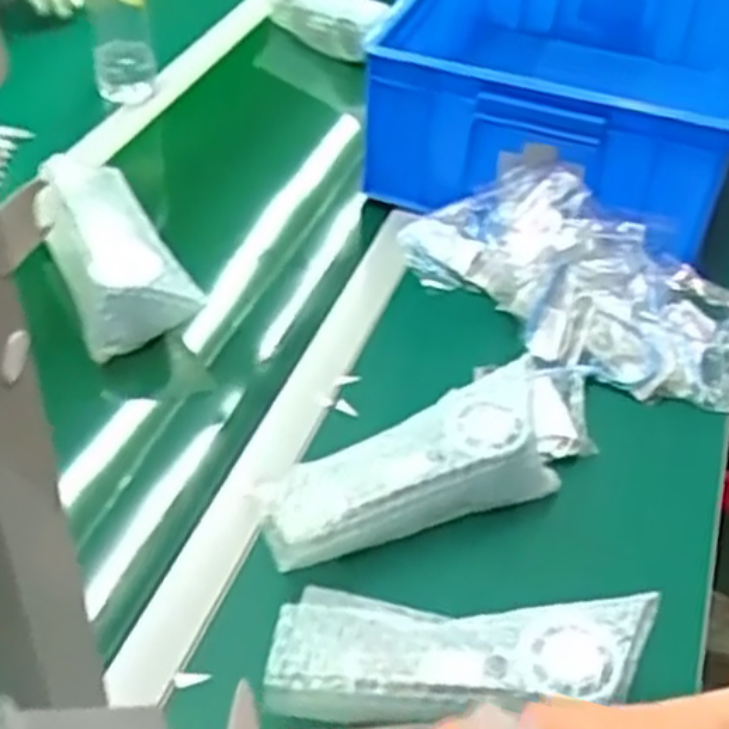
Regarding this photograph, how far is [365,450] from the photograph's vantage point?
697 mm

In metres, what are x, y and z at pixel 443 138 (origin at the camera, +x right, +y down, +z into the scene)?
(0.074, -0.214, 0.947)

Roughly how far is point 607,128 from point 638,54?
0.474 metres

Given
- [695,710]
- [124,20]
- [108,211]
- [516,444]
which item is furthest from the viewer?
[124,20]

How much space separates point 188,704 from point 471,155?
0.566 metres

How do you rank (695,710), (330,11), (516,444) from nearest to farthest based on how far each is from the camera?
(695,710) < (516,444) < (330,11)

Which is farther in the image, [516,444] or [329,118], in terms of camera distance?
[329,118]

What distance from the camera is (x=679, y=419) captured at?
80.8cm

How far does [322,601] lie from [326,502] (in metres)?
0.072

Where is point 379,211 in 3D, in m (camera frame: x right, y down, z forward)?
(0.016, -0.153, 1.006)

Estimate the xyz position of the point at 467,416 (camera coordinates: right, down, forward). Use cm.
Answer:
(7.1, 3.6, 70.1)

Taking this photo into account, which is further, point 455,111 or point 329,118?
point 329,118

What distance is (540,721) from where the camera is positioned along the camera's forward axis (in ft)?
1.417

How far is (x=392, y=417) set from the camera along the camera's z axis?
79.6cm

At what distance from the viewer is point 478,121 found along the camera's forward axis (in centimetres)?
90.1

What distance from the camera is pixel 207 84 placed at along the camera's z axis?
1.357 metres

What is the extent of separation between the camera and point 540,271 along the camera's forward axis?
2.722 ft

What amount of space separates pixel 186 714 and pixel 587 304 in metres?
0.443

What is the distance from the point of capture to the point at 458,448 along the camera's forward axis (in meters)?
0.690

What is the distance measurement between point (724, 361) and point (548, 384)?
159mm

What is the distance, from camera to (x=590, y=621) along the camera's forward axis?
58.0 centimetres

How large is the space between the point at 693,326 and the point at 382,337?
26.8 cm

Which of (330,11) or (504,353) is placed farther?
(330,11)
